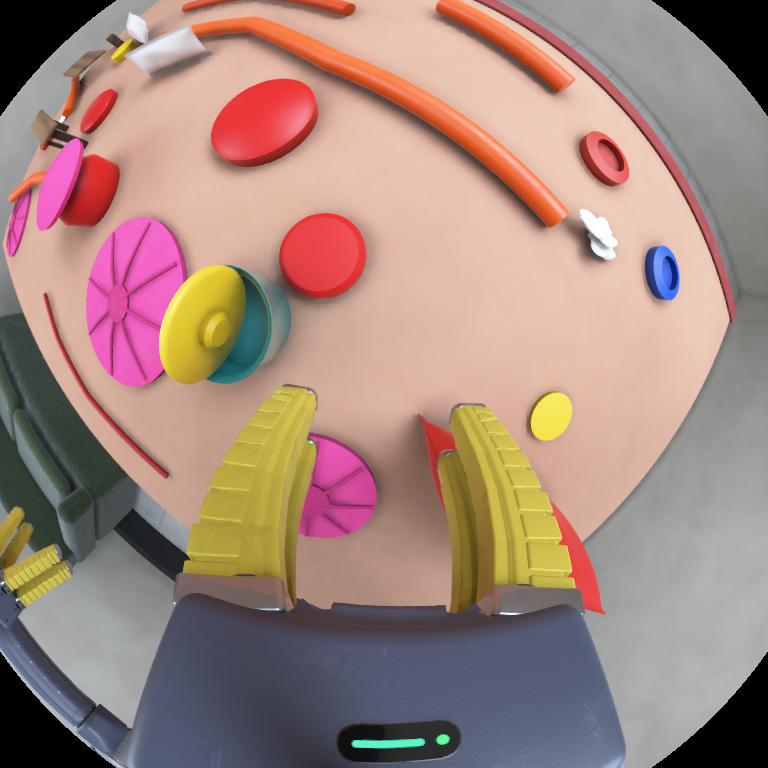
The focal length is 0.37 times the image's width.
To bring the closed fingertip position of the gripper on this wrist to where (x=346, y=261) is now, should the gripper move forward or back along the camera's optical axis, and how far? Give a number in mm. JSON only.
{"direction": "forward", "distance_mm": 126}

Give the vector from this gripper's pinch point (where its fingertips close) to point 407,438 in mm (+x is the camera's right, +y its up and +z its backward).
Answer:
(31, -41, -203)

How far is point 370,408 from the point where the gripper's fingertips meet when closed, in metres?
0.193

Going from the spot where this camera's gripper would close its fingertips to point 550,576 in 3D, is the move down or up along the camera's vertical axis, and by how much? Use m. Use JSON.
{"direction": "down", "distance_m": 0.022}

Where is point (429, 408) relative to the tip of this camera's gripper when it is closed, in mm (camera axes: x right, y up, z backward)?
(56, -2, -193)

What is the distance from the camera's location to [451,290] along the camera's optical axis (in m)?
0.300

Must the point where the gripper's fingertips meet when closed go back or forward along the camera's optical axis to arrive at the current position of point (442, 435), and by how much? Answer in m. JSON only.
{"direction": "forward", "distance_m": 0.140}

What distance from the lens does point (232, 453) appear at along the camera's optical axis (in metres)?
0.082

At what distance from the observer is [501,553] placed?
60 millimetres

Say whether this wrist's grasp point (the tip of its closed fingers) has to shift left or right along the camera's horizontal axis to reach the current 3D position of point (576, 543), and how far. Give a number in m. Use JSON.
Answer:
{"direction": "right", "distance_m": 0.206}

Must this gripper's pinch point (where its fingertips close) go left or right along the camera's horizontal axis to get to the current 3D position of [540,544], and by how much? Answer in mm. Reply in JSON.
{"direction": "right", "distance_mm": 44}

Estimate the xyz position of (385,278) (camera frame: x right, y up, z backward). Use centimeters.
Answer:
(0.2, 11.6, -29.6)

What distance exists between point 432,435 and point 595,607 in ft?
0.951

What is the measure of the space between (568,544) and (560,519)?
0.037 m

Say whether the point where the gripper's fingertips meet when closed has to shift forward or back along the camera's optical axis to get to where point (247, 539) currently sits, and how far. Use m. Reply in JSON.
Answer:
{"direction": "back", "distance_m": 0.089}

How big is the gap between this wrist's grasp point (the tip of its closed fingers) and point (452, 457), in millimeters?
40

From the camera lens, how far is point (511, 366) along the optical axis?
324mm

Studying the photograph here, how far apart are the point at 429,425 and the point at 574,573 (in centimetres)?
22.3

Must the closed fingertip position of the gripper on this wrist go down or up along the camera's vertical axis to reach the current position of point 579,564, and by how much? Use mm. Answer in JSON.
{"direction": "down", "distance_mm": 149}

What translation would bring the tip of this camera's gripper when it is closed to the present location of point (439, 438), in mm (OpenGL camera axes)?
(58, -28, -134)
